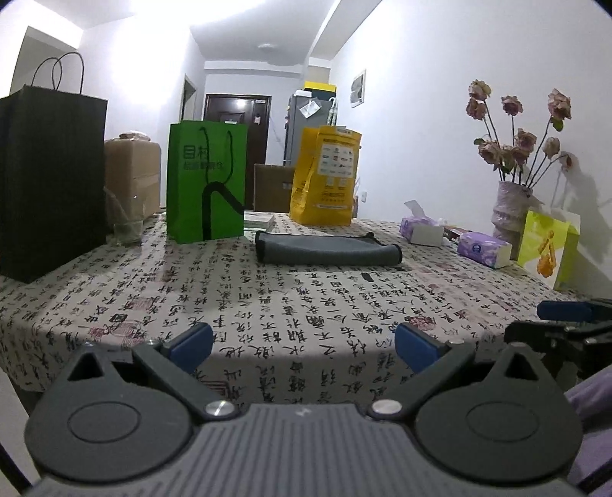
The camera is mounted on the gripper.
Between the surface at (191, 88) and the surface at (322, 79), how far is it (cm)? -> It's about 195.4 centimeters.
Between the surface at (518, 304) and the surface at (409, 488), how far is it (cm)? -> It's about 55.2 centimeters.
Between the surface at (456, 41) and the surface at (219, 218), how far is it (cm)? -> It's about 141.2 centimeters.
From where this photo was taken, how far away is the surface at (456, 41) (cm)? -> The surface at (456, 41) sits about 97.3 centimeters away.
